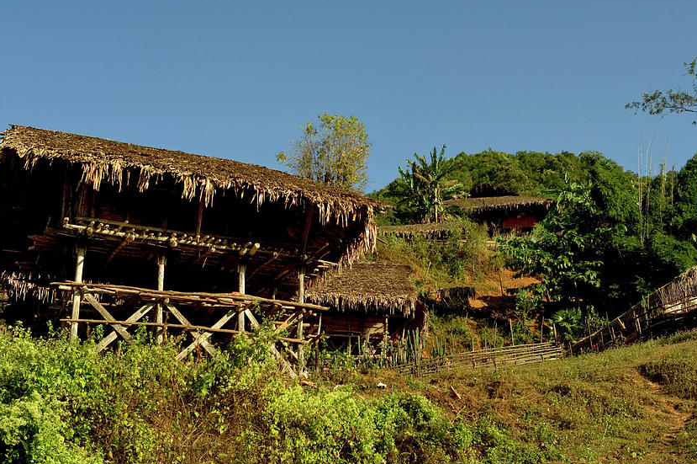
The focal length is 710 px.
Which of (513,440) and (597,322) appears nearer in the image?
(513,440)

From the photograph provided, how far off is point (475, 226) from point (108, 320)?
2202 centimetres

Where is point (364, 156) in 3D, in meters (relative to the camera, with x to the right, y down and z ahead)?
(0.70, -3.32, 31.16)

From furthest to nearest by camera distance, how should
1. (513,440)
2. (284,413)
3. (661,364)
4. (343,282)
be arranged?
(343,282) → (661,364) → (513,440) → (284,413)

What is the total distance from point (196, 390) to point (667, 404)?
7.88 meters

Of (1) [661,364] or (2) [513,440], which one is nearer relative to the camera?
(2) [513,440]

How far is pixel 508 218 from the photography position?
33.3 metres

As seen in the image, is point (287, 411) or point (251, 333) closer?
point (287, 411)

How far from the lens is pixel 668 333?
1678 cm

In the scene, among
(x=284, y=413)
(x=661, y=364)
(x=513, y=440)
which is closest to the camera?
(x=284, y=413)

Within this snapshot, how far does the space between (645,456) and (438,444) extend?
2816 millimetres

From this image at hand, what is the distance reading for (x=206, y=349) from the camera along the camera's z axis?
10.8 meters

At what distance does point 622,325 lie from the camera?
17.2m

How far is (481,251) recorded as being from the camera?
2884 centimetres

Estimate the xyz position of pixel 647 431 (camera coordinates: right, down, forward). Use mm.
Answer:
(4498, 2994, 10619)

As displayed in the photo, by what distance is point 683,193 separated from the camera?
853 inches

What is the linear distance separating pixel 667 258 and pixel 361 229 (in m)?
10.9

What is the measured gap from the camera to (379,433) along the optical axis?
372 inches

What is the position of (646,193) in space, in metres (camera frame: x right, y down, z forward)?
(10.28, -1.34, 24.42)

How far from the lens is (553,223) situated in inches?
884

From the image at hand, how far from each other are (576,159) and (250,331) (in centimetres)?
3845

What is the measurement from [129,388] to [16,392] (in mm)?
1139

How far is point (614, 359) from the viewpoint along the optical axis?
14359 millimetres
